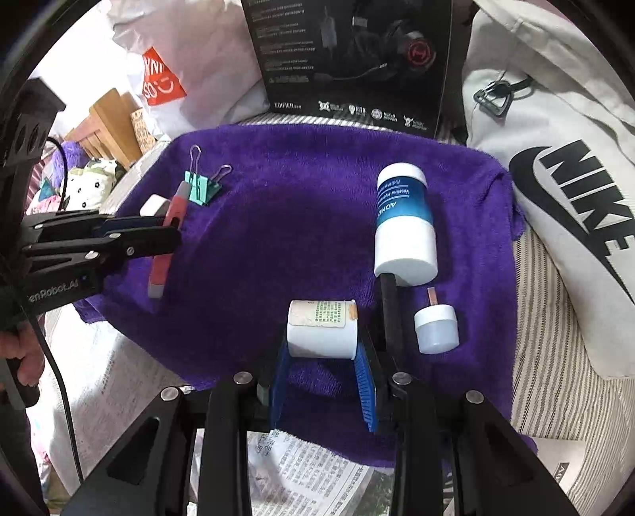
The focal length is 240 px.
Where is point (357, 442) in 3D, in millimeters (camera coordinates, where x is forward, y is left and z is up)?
(103, -18, -89)

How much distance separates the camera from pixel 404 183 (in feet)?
0.451

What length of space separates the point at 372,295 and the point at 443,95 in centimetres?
22.5

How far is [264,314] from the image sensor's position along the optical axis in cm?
14.7

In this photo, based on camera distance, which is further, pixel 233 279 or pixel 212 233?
pixel 212 233

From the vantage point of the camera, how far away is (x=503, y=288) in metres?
0.107

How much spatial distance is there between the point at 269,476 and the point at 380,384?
0.103 metres

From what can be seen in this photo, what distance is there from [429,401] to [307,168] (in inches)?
7.73

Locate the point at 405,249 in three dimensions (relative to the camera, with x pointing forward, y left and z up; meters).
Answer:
(0.117, -0.041, 0.010)

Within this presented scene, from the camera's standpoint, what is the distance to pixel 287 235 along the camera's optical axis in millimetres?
172

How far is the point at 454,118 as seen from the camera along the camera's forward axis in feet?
0.697

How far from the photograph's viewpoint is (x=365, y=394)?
0.265 ft

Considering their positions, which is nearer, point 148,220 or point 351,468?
point 351,468

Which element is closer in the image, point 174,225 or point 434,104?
point 174,225

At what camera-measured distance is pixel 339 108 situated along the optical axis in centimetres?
23.3

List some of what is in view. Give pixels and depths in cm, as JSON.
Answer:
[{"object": "black stick", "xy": [391, 310], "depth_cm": 11.9}, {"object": "small white labelled bottle", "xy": [321, 329], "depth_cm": 10.3}]

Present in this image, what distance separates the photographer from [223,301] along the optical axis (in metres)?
0.155

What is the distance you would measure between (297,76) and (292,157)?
0.116 metres
